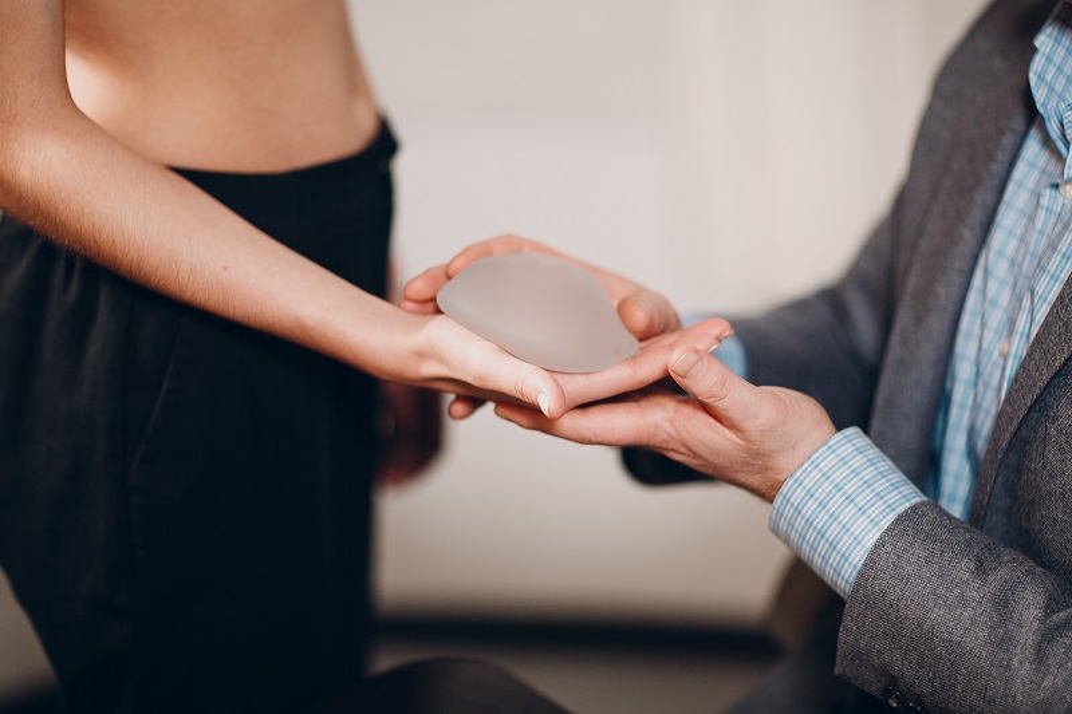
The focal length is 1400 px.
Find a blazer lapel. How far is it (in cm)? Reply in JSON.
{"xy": [946, 268], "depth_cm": 85.4}
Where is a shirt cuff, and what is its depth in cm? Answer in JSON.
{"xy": [840, 507], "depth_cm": 76.2}
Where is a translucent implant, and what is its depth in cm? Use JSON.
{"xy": [539, 312], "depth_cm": 78.8}
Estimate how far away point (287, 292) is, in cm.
77.1
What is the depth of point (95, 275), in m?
0.772
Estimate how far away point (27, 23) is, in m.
0.690
